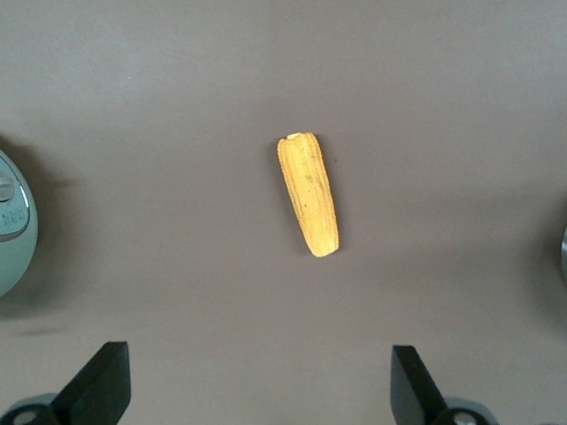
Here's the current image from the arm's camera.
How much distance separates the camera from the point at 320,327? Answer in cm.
About 62.1 centimeters.
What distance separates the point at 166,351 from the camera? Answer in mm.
About 641 millimeters.
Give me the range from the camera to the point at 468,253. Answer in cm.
About 58.6 centimeters.
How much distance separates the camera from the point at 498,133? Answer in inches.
About 21.6 inches.
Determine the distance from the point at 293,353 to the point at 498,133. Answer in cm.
About 40.0 centimeters.
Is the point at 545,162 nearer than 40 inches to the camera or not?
Yes.
